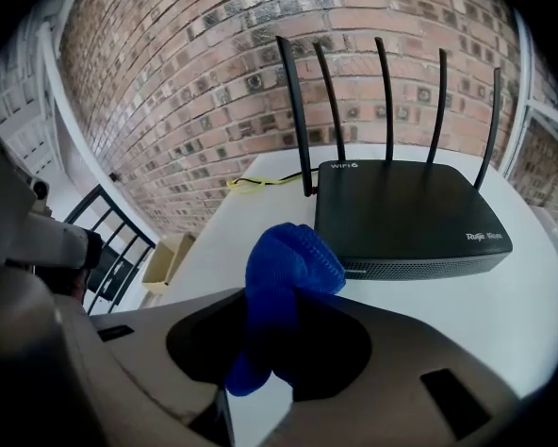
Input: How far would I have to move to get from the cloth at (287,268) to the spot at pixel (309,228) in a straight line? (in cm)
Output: 3.4cm
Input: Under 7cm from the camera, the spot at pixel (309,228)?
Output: no
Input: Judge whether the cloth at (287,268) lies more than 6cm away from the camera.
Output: yes
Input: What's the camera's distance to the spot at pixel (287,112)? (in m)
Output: 0.341m
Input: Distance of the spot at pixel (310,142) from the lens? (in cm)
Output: 39.5cm
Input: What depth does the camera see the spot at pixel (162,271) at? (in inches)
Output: 38.6in
